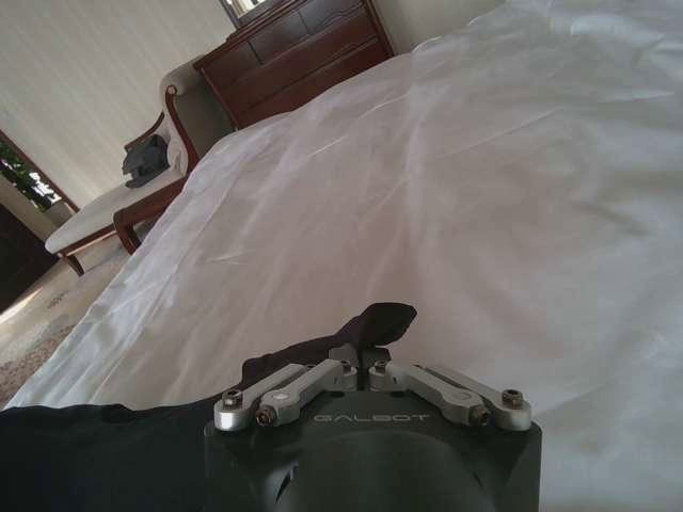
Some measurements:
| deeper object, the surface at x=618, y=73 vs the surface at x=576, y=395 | surface at x=618, y=73 |
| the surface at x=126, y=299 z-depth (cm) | 71.0 |
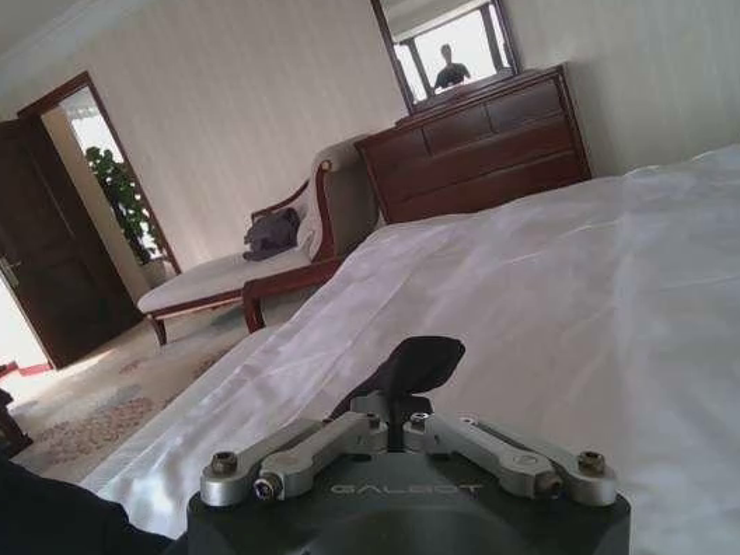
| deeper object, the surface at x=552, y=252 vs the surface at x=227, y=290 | surface at x=227, y=290 |
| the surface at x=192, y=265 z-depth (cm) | 453.0 |
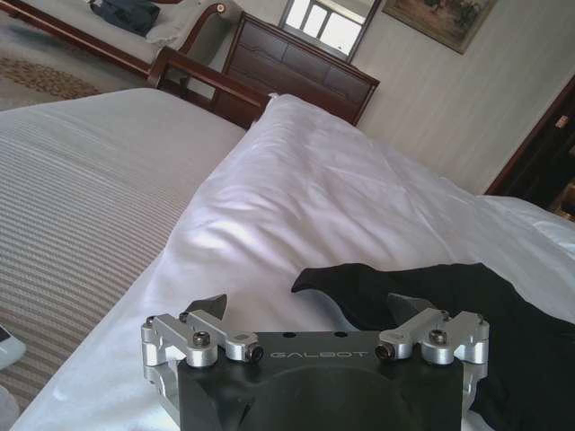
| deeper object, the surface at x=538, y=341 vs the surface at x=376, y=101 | surface at x=376, y=101 |
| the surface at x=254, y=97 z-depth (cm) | 140.9 |
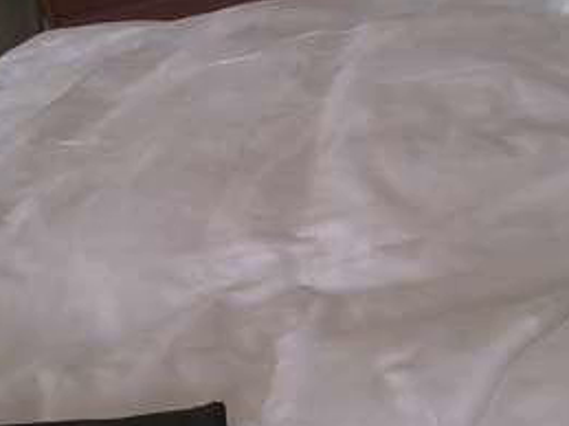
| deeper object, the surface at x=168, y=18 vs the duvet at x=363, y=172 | surface at x=168, y=18 |
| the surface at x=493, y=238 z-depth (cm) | 58.9 |
